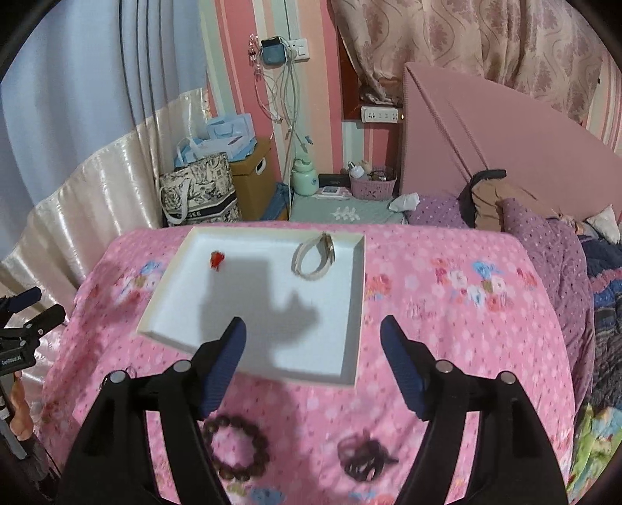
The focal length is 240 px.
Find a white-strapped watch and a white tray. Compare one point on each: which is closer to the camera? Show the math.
White-strapped watch: at (325, 239), depth ≈ 37.4 cm
White tray: at (303, 326), depth ≈ 32.2 cm
Comparison: 32.2 < 37.4
Closer to the camera: white tray
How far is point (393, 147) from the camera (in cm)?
91.6
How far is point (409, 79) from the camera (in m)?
0.616
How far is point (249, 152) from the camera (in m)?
0.813
